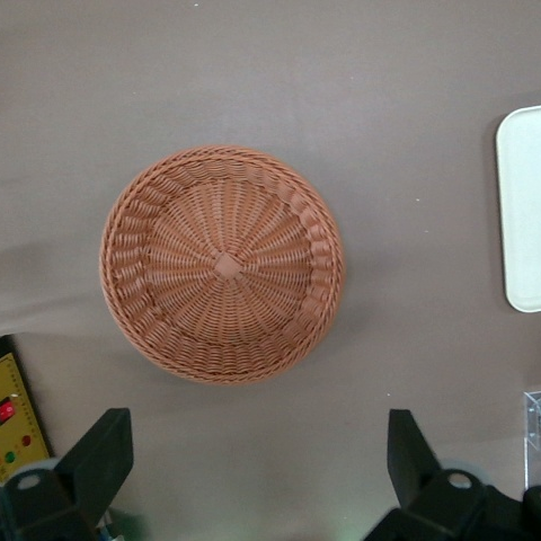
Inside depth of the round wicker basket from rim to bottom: 0.044 meters
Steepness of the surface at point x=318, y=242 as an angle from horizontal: 55 degrees
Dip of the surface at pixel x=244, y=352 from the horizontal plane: 54 degrees
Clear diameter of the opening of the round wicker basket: 0.274 meters
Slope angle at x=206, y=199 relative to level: 1 degree
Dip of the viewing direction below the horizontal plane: 78 degrees
